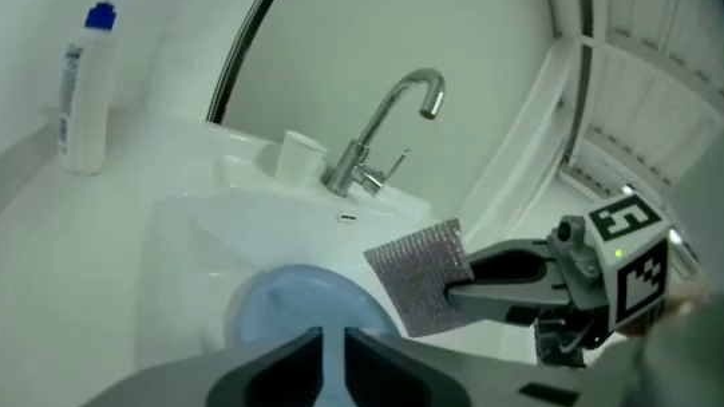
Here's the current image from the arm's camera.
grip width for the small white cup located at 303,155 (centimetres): 6.6
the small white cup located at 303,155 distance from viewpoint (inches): 10.8
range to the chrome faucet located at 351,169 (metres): 0.370
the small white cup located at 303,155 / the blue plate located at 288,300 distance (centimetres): 21.1
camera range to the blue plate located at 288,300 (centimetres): 28.5
